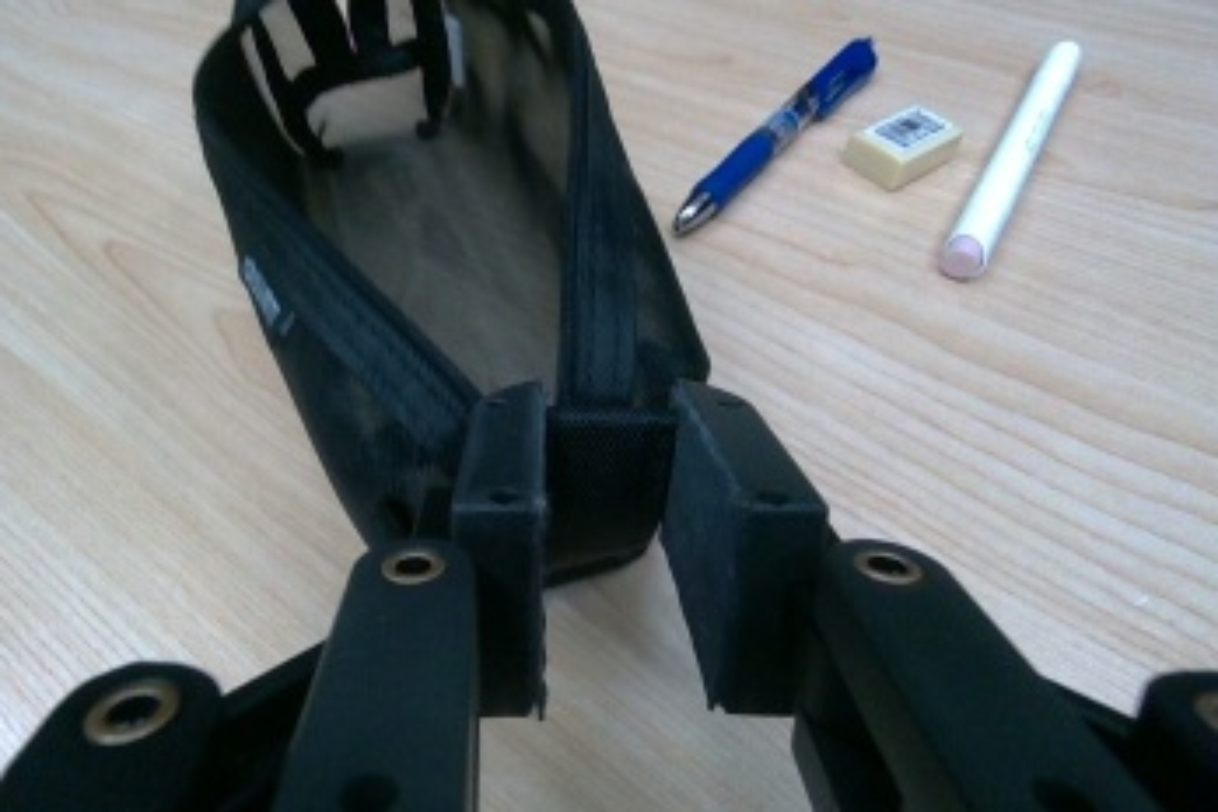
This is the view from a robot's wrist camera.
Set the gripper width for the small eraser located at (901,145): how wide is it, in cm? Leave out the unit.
2.2
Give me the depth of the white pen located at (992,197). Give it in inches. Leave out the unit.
9.3
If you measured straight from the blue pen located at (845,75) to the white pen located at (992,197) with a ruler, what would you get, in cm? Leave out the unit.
8.6
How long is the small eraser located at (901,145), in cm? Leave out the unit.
3.5
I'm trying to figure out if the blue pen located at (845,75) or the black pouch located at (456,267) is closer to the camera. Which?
black pouch
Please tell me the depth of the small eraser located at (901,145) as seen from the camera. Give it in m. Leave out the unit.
0.253
